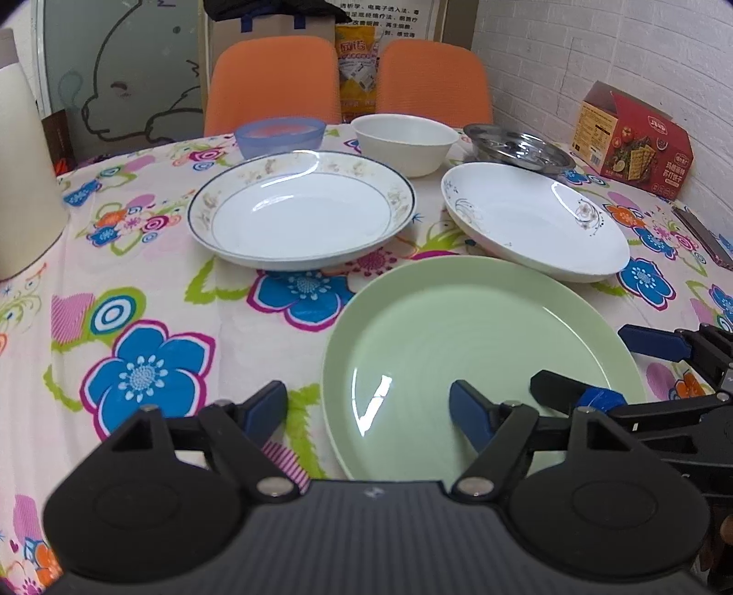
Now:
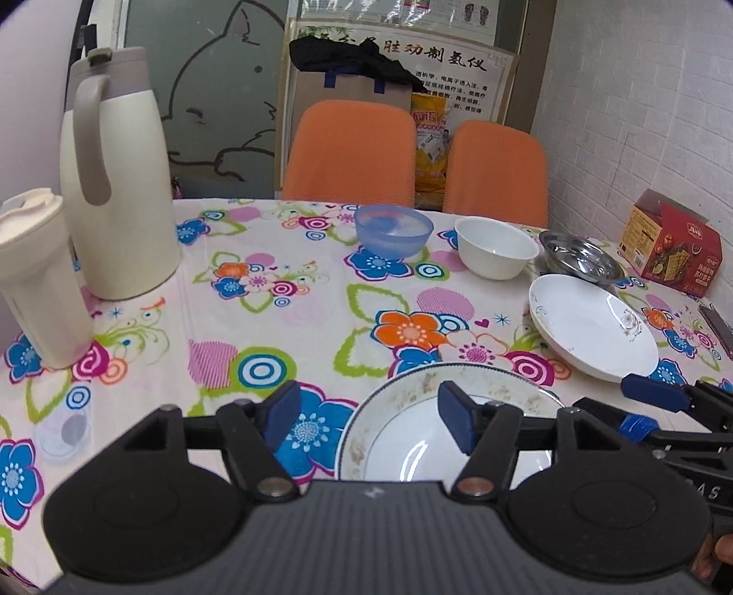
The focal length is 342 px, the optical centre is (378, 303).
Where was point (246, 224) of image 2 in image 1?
[137, 171]
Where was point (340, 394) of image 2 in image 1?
[186, 327]
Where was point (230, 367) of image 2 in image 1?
[85, 317]
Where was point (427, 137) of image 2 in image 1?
[357, 67]
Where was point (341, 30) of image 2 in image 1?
out of view
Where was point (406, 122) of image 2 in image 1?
[325, 49]
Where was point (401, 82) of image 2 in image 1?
[321, 14]
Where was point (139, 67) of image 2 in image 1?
[6, 45]
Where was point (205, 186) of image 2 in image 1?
hidden
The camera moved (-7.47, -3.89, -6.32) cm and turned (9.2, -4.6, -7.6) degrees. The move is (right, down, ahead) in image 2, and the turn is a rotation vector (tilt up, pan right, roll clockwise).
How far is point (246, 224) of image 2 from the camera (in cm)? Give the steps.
In image 1: (137, 171)
Lens distortion: too large to triangulate
Depth ≈ 45.4 cm
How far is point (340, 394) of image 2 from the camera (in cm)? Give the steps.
In image 1: (186, 327)
Lens distortion: too large to triangulate
Depth ≈ 24.9 cm
